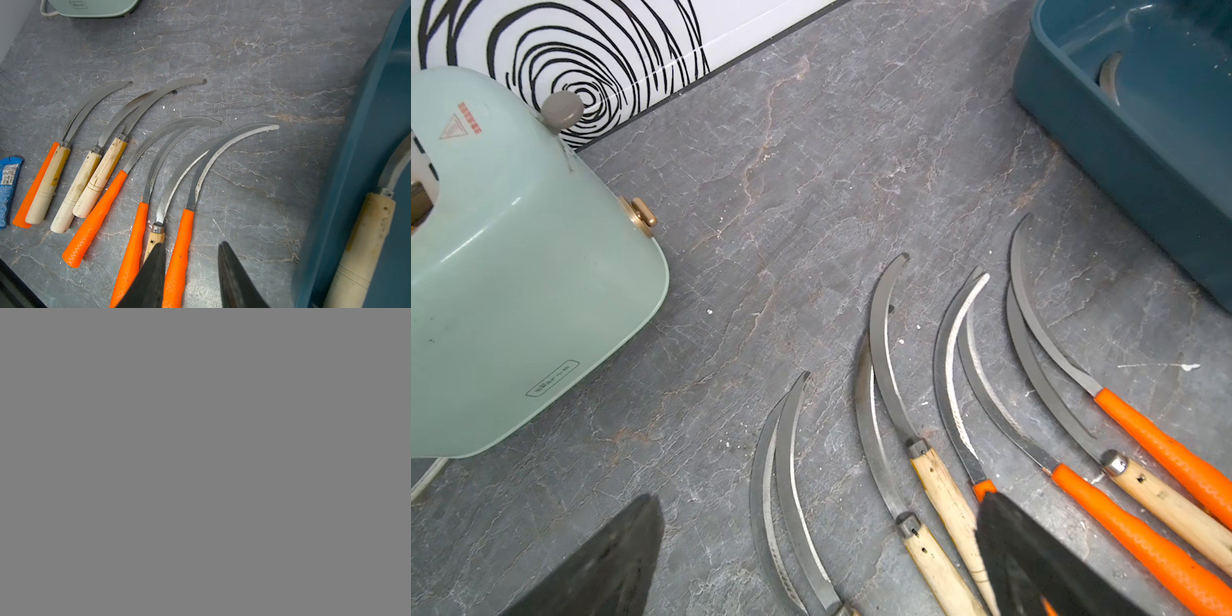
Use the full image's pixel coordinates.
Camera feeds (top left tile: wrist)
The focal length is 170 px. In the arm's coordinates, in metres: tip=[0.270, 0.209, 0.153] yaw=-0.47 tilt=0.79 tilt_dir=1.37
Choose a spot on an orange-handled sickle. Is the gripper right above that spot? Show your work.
Orange-handled sickle: at (179, 235)
Spot straight below the gripper: (220, 227)
Gap right in the image ≈ -0.054 m
Gap up in the image ≈ -0.011 m
Image right, in the arm's axes = (cos(yaw), sin(yaw)) = (cos(-0.47), sin(-0.47)) = (0.892, -0.453)
Image up, in the arm's axes = (-sin(yaw), cos(yaw)) = (0.453, 0.892)
Move = gap right × image right + gap up × image up = -0.054 × (0.892, -0.453) + (-0.011) × (0.453, 0.892) = (-0.053, 0.015) m
Target = tip + move = (0.270, 0.209) + (-0.053, 0.015) = (0.217, 0.224) m
Distance to move = √((-0.053)² + 0.015²) = 0.055 m
Lined up (within 0.02 m)? 0.055 ≥ 0.02, so no
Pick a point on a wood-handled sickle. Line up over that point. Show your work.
Wood-handled sickle: at (366, 240)
Spot straight below the gripper: (220, 227)
Gap right in the image ≈ 0.140 m
Gap up in the image ≈ -0.003 m
Image right, in the arm's axes = (cos(yaw), sin(yaw)) = (cos(-0.47), sin(-0.47)) = (0.892, -0.453)
Image up, in the arm's axes = (-sin(yaw), cos(yaw)) = (0.453, 0.892)
Move = gap right × image right + gap up × image up = 0.140 × (0.892, -0.453) + (-0.003) × (0.453, 0.892) = (0.124, -0.066) m
Target = tip + move = (0.270, 0.209) + (0.124, -0.066) = (0.394, 0.143) m
Distance to move = √(0.124² + (-0.066)²) = 0.140 m
Lined up to begin with (within 0.02 m)? 0.140 ≥ 0.02, so no
